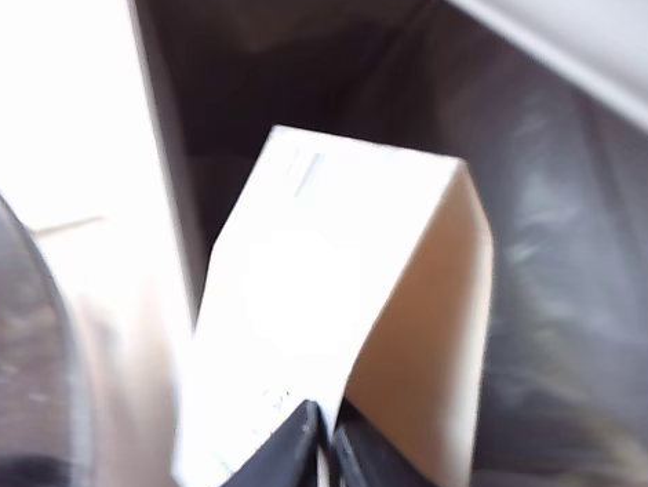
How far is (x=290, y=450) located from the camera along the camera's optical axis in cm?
10.3

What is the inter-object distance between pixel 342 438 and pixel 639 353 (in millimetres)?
247

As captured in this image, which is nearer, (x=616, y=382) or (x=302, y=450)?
(x=302, y=450)

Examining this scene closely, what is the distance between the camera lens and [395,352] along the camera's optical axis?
12.7cm

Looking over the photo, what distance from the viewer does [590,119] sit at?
1.071 feet

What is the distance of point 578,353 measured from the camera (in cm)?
32.4

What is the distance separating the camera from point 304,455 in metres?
0.102

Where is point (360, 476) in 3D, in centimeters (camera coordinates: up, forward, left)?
(-3.6, 9.4, -0.6)

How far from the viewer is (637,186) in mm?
320

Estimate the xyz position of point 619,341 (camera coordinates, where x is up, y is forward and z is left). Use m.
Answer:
(-0.049, 0.310, -0.146)

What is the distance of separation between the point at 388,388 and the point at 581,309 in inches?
9.01

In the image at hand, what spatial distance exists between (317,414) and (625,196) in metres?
0.252

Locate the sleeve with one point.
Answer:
(323, 330)

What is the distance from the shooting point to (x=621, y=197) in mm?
318

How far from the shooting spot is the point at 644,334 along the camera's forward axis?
30.4cm

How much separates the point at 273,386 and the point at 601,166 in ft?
0.809
